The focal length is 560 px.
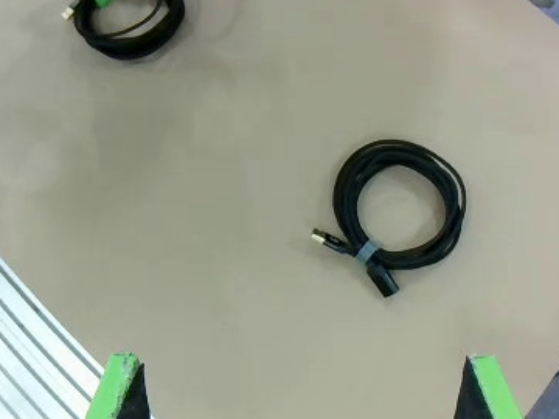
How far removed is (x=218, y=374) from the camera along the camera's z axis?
49.4cm

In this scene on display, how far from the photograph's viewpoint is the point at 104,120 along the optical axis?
1.833 feet

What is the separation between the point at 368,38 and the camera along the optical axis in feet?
1.881

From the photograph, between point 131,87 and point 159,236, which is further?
point 131,87

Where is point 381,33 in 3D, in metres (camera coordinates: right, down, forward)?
(0.107, -0.187, 0.574)

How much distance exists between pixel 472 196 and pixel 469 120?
0.080 metres

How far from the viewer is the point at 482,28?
1.885 ft

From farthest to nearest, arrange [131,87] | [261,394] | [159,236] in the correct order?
[131,87] > [159,236] > [261,394]

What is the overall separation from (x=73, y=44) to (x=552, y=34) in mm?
538

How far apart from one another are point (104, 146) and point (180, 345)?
0.696 feet

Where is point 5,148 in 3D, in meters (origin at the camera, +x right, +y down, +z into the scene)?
(-0.293, -0.066, 0.555)

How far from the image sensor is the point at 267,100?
558mm

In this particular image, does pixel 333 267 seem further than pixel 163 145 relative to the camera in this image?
No

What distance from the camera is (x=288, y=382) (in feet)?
1.611

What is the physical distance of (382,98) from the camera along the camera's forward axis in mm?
556

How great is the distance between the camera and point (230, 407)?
1.596ft

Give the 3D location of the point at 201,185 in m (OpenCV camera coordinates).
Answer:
(-0.075, -0.023, 0.538)

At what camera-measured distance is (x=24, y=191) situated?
0.543 metres

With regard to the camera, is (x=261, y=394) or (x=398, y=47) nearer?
(x=261, y=394)

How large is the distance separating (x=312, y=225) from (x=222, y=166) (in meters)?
0.104

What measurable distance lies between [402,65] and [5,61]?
44.1 cm

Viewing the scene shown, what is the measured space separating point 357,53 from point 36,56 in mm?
354

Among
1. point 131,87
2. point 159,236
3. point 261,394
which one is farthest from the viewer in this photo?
point 131,87
